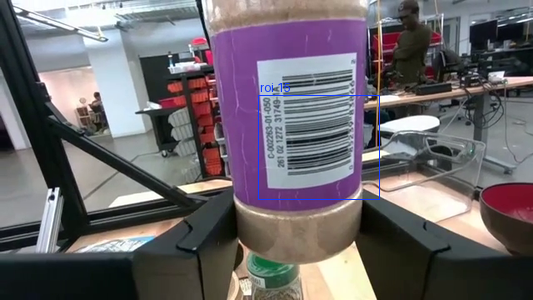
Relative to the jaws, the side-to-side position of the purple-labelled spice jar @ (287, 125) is 0.5 cm to the left.
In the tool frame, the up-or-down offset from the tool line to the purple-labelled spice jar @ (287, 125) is 3.7 cm up.
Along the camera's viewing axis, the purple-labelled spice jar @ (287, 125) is 7.1 cm out.
